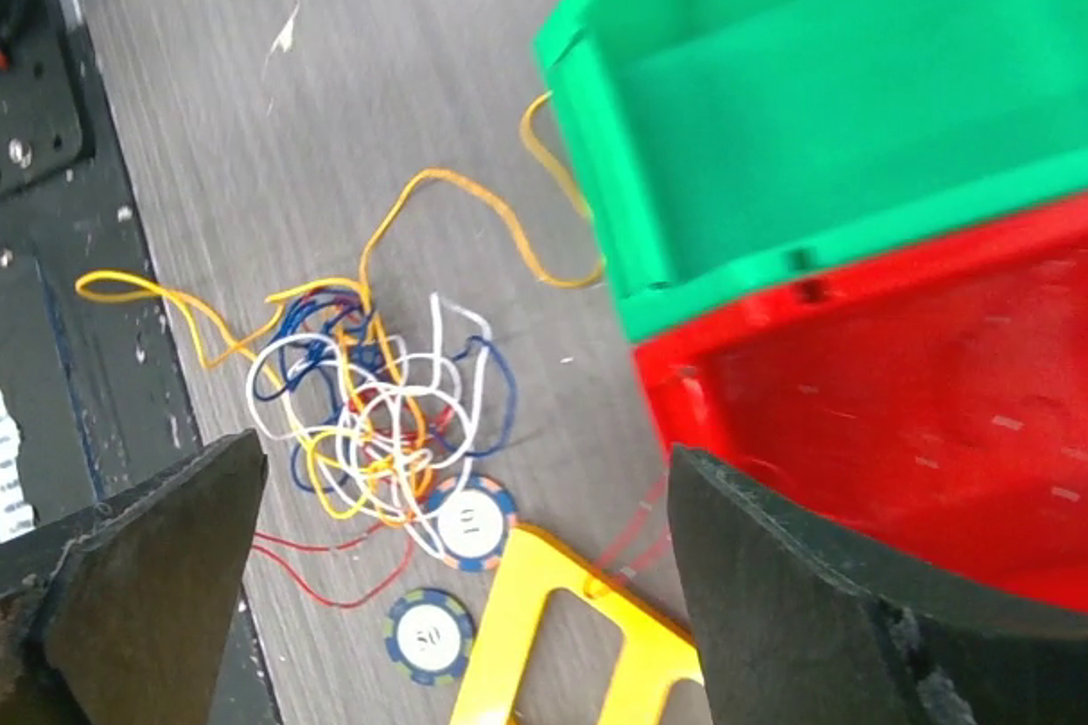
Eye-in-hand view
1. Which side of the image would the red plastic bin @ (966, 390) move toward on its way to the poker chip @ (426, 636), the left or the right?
left
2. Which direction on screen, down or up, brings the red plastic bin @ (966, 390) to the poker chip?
down
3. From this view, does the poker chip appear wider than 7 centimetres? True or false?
false
